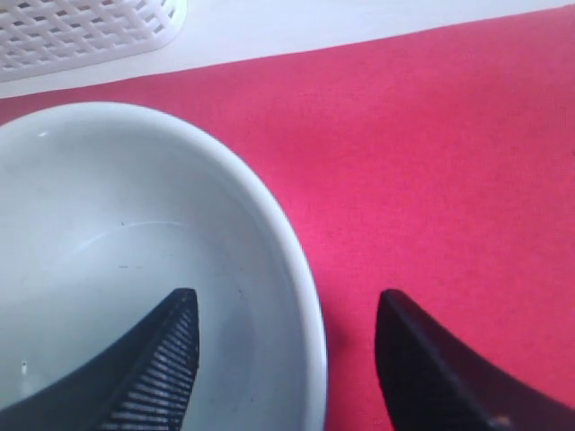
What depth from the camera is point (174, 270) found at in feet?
0.492

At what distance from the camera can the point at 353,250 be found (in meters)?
0.141

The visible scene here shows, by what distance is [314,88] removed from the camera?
154 mm

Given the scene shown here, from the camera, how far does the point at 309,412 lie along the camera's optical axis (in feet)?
0.310

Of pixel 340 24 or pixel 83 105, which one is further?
pixel 340 24

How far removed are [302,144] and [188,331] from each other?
0.074 meters

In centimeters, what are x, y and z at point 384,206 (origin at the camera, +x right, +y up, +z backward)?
(3.2, -0.3, -14.2)

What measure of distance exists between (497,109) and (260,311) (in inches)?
3.81

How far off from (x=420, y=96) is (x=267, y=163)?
5.5cm

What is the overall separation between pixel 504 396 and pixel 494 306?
65 millimetres

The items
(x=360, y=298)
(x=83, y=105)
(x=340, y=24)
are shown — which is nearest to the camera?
(x=83, y=105)

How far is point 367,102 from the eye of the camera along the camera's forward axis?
0.149 metres

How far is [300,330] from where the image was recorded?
101 millimetres

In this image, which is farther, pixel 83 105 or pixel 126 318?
pixel 126 318

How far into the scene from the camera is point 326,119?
0.151 meters

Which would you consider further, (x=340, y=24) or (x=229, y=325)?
(x=340, y=24)

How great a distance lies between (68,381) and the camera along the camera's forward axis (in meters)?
0.074

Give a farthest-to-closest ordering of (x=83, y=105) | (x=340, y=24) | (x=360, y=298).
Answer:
(x=340, y=24) > (x=360, y=298) > (x=83, y=105)

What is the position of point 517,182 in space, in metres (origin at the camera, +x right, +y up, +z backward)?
(0.070, 0.005, -0.135)

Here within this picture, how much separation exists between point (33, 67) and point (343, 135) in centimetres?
13.3

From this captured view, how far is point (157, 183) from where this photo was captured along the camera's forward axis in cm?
13.7

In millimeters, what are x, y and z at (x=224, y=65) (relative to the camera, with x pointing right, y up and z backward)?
(-22, 48, -162)

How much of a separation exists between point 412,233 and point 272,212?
0.055 m
